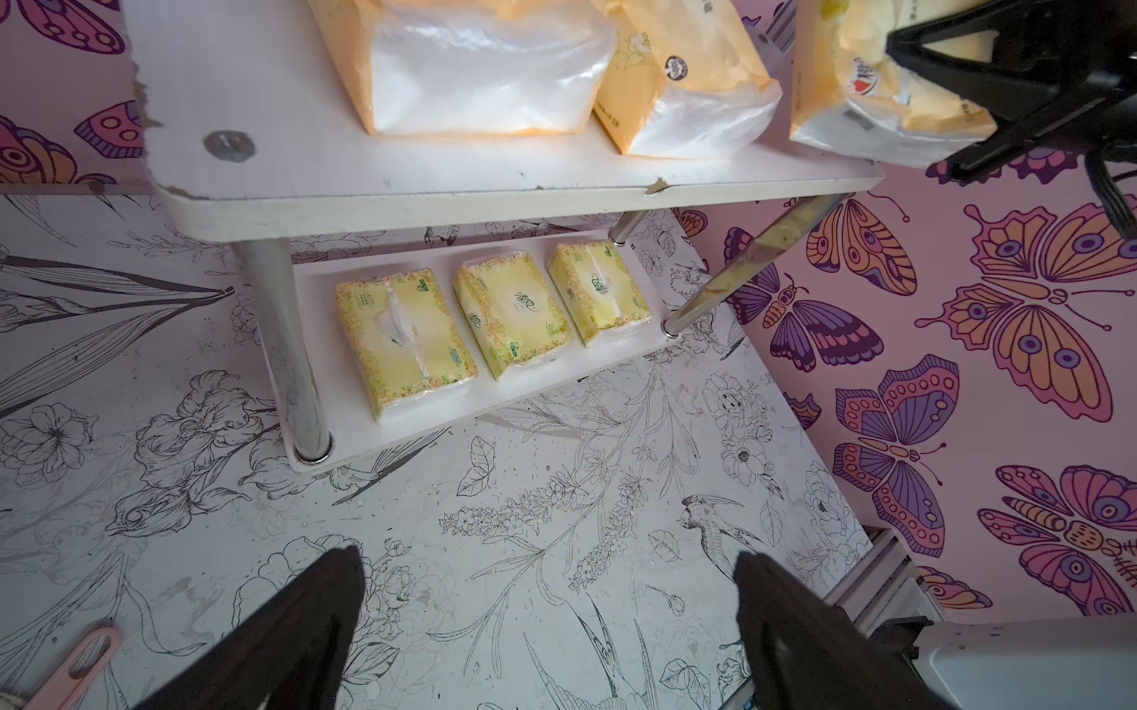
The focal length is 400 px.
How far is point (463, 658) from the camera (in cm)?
36.2
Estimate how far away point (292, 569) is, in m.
0.345
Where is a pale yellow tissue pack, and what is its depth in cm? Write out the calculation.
Pixel: (412, 356)
Edges: (385, 276), (426, 394)
Size in the image = sqrt((426 - 385)^2 + (394 - 276)^2) = 125 px
Actual size: about 11.9 cm
Distance = focal length * actual size / size in the image = 400 * 11.9 / 125 = 38.1 cm
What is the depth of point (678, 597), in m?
0.463
